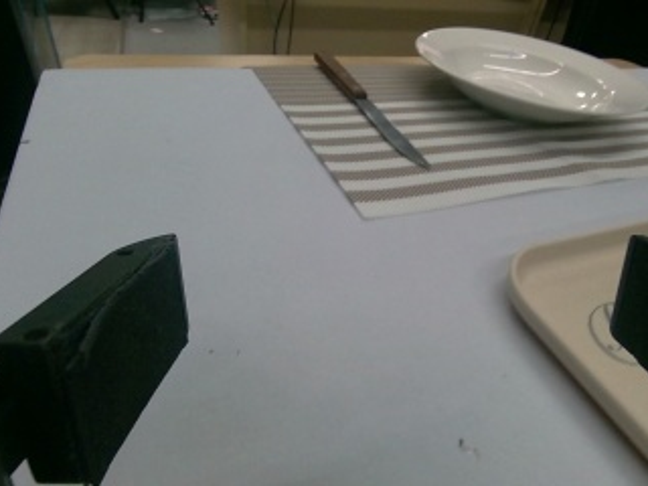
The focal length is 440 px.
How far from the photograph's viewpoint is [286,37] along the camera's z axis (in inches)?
59.17

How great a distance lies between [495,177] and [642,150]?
17.3 cm

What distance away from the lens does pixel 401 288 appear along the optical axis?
0.658 ft

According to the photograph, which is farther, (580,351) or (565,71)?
(565,71)

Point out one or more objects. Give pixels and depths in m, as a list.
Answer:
- beige tray [580, 304]: 0.198 m
- white plate [531, 69]: 0.445 m
- knife [371, 110]: 0.348 m
- striped placemat [549, 152]: 0.329 m

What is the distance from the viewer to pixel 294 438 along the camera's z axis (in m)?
0.144

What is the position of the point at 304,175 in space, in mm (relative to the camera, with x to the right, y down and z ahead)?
(-11, -41, 268)

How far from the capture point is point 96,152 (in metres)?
0.264

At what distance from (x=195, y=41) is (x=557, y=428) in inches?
98.12

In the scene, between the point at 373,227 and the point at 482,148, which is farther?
the point at 482,148

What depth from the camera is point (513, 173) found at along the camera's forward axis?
0.298 metres

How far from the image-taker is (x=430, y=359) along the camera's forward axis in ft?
0.564

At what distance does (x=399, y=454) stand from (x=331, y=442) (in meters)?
0.023

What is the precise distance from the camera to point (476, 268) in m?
0.216

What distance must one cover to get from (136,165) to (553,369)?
0.780ft

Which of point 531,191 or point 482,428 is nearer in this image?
point 482,428

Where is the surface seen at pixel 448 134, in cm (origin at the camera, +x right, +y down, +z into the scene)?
(9.7, -8.4, 33.5)

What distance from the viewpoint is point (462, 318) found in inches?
7.45
